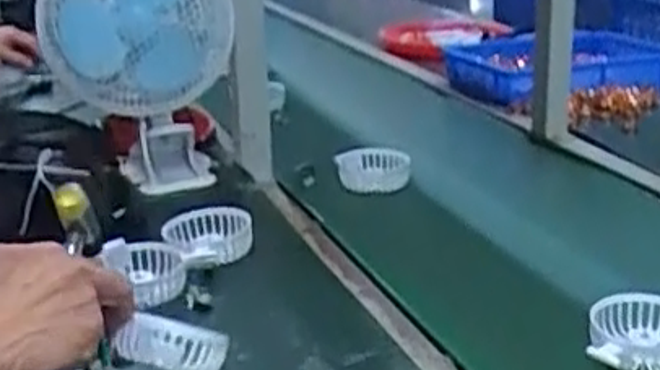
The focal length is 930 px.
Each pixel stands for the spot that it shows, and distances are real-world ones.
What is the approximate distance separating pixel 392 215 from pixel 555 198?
0.242 m

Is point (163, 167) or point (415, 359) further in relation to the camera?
point (163, 167)

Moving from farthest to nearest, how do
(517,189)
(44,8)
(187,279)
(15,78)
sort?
1. (15,78)
2. (517,189)
3. (44,8)
4. (187,279)

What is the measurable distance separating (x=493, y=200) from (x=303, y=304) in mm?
551

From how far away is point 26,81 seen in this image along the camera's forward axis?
1.571 meters

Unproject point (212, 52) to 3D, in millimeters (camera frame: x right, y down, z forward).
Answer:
(-134, -151, 1065)

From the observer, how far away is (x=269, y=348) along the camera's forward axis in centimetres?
76.1

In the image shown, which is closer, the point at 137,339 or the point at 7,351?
the point at 7,351

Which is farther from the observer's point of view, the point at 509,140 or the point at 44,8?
the point at 509,140

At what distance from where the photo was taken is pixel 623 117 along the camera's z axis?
1.321 meters

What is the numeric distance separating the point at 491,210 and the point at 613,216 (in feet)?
0.631

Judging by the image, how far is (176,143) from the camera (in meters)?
1.121

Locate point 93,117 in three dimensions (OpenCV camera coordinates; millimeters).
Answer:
(-292, -84, 1163)

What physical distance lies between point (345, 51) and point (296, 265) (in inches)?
36.31

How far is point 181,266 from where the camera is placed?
2.861ft

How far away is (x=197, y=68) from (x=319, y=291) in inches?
14.16

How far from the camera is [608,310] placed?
772 mm

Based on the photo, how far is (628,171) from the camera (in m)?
1.156

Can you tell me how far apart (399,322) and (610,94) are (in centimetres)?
74.2

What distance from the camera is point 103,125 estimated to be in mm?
1168

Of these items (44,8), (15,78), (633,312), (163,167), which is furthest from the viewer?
(15,78)

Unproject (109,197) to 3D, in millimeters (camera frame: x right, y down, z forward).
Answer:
(-229, 13, 981)

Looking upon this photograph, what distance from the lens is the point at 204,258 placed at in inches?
35.09
